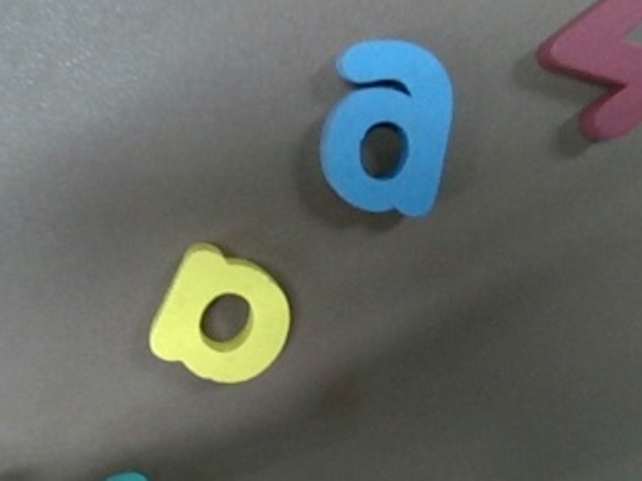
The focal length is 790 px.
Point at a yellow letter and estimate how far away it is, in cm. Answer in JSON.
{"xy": [210, 274], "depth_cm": 15.9}
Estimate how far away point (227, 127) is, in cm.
16.1
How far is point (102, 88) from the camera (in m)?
0.158
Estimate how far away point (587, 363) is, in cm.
17.4
